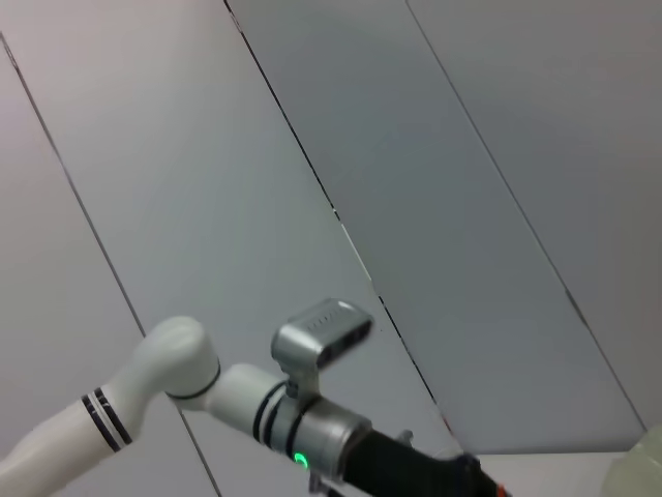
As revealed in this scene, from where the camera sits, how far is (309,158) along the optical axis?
1167mm

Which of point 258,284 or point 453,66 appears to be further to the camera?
point 258,284

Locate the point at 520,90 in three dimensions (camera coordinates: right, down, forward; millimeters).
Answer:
(211, -183, 726)

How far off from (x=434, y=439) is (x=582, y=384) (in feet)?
1.17

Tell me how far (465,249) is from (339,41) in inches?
14.58

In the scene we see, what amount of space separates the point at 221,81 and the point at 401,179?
0.40 metres

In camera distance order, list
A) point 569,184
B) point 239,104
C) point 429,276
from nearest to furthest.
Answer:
point 569,184 → point 429,276 → point 239,104

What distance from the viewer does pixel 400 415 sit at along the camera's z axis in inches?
43.21

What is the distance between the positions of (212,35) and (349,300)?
0.55 m

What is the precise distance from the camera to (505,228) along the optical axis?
830 millimetres

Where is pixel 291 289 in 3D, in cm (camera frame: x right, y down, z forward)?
(-8.1, 6.9, 108.0)

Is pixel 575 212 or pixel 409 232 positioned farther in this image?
pixel 409 232

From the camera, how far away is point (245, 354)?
1.01 m

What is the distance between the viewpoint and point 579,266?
2.476 feet

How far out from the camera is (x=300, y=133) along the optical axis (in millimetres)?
1159

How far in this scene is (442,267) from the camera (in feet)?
3.18

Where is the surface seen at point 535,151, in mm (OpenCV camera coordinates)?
(233, -116, 743)

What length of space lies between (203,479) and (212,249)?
0.36 metres

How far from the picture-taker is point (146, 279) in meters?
0.98

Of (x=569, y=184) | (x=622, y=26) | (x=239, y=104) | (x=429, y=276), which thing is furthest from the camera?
(x=239, y=104)

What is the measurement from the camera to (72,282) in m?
0.94

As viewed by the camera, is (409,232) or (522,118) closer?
(522,118)

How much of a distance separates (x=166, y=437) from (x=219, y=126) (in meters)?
0.53
